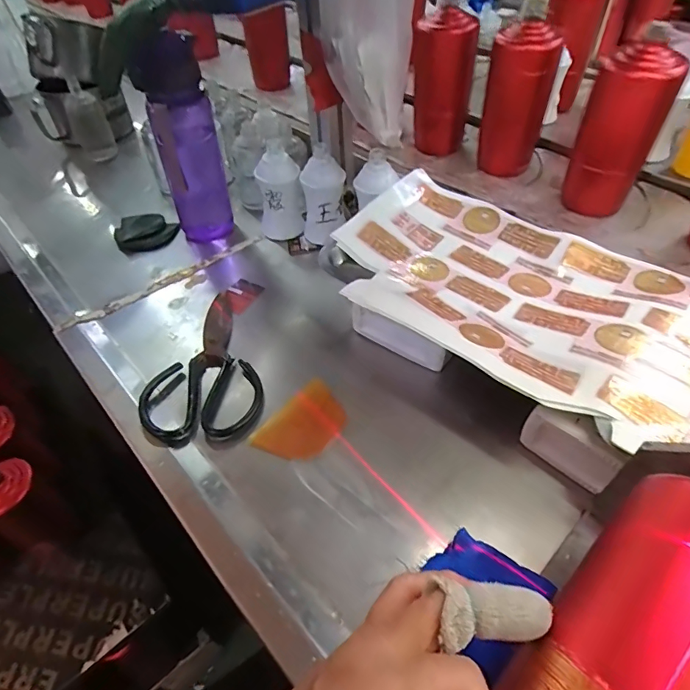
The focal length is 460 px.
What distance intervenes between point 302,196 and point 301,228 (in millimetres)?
44

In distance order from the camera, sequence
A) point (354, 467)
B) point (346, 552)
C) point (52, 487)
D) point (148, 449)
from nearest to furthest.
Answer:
point (346, 552) < point (354, 467) < point (148, 449) < point (52, 487)

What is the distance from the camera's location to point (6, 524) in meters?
0.650

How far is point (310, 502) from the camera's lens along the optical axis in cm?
34.8

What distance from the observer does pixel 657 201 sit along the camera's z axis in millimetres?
585

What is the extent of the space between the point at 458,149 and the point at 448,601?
64.4 cm

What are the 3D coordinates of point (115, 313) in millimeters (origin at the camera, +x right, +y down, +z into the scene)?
(-246, -34, 494)

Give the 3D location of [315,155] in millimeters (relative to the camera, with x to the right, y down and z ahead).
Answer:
(-33, -218, 529)

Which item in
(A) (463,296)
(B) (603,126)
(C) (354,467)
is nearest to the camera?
(C) (354,467)

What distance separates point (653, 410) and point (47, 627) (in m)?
0.755

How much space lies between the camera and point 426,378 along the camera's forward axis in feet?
1.460

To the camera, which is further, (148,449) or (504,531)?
(148,449)

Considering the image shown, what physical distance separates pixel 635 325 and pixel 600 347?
0.142 ft

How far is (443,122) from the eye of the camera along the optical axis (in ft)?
2.119

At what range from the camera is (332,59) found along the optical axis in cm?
46.3

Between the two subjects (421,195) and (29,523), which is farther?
(29,523)

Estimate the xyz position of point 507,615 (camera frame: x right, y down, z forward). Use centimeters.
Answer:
(7.2, 12.0, 20.5)

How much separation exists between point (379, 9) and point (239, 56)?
800mm

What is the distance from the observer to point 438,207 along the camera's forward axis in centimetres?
53.0

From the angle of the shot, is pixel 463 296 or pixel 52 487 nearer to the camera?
pixel 463 296

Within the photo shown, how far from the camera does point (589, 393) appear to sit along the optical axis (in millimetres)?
345

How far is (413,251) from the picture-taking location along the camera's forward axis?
1.625 feet

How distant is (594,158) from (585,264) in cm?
16.3
